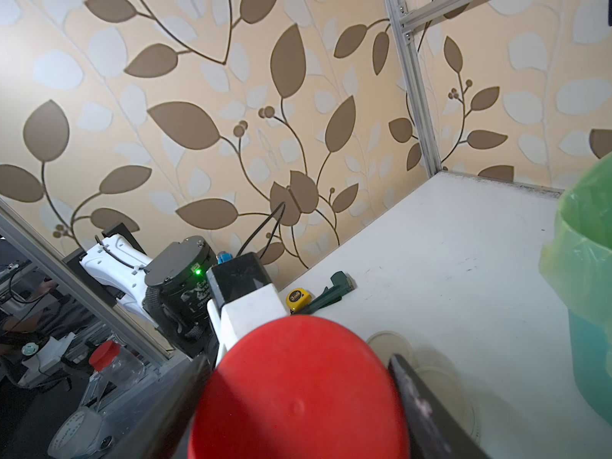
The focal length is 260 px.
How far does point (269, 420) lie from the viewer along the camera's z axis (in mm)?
76

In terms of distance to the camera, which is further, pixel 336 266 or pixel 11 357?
pixel 11 357

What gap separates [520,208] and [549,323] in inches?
10.97

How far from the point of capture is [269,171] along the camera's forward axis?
705mm

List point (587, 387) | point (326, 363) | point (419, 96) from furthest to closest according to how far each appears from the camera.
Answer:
1. point (419, 96)
2. point (587, 387)
3. point (326, 363)

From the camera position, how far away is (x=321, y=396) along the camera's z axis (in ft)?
0.258

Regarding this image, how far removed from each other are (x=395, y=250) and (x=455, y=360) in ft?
0.928

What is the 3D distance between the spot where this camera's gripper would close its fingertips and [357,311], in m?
0.511

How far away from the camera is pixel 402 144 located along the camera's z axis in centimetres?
83.3

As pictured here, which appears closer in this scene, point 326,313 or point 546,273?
point 546,273

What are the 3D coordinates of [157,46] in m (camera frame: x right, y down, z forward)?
(-0.322, -0.369, 0.535)

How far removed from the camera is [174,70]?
558mm

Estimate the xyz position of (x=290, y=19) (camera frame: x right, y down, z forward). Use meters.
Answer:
(-0.039, -0.472, 0.609)

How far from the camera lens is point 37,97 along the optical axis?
49.2 centimetres

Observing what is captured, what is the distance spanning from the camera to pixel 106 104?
0.534 m

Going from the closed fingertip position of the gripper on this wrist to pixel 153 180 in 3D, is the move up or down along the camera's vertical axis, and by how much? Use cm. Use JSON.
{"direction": "up", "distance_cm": 16.1}

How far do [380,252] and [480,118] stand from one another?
16.21 inches

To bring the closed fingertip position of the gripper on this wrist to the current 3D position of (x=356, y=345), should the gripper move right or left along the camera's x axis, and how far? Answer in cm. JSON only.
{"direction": "right", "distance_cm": 2.0}

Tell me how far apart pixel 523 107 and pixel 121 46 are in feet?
2.866

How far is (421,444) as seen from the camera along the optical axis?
0.073 m

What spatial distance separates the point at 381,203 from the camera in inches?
34.57

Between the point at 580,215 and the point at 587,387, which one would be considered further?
the point at 587,387

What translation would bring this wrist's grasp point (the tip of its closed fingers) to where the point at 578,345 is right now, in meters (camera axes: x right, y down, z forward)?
(0.280, 0.061, 0.179)

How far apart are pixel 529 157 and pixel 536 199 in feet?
0.347

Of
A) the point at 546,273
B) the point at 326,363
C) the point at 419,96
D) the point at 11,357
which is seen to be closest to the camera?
the point at 326,363

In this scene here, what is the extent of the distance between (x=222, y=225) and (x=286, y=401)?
670 mm

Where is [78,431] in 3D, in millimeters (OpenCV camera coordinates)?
(-594, 490, 653)
